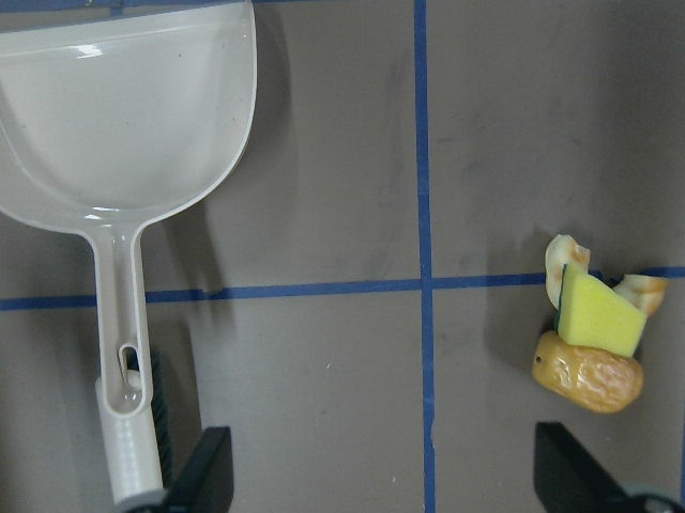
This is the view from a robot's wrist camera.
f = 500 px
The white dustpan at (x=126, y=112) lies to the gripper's left.
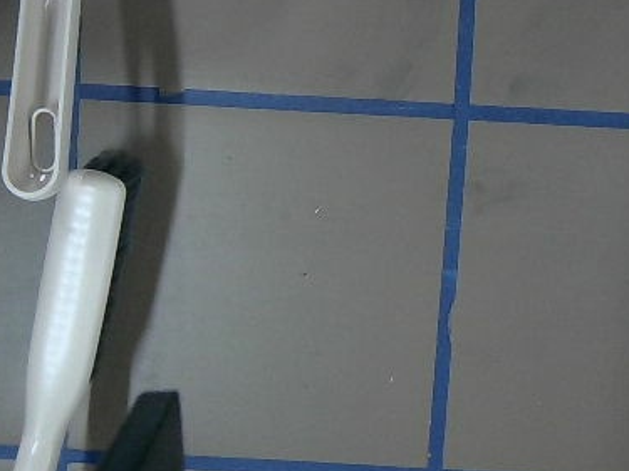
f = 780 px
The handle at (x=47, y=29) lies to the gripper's left.
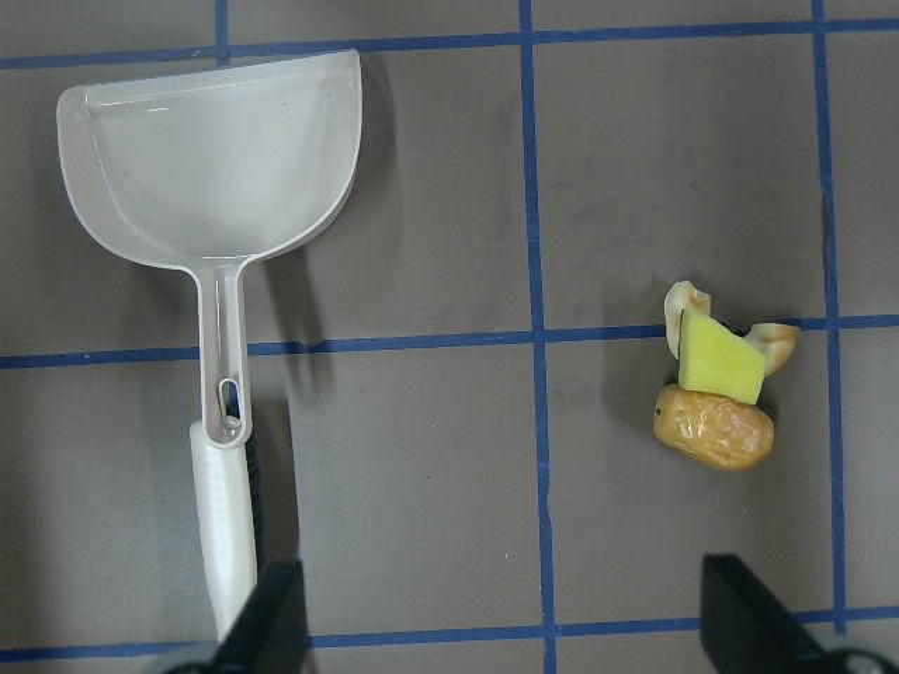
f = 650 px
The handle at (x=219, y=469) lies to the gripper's left.
